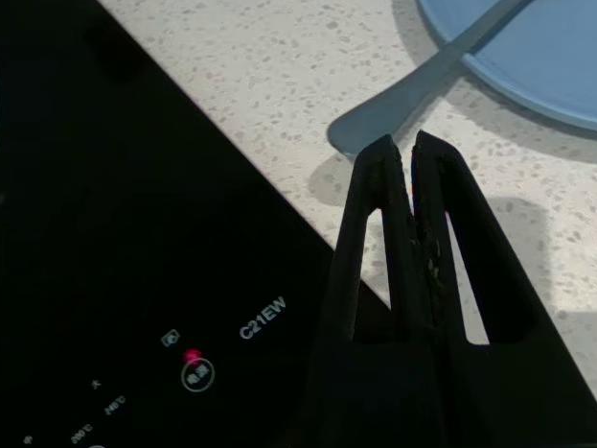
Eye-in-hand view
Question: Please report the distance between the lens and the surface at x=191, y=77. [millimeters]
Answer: 287 mm

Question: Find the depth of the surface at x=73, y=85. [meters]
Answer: 0.291 m

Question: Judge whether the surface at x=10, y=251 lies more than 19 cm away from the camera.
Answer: Yes

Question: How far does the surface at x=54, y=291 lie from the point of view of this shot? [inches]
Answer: 9.8 in

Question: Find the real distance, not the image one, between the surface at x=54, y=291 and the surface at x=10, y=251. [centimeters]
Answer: 2.7 cm

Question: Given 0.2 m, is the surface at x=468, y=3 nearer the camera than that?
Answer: No

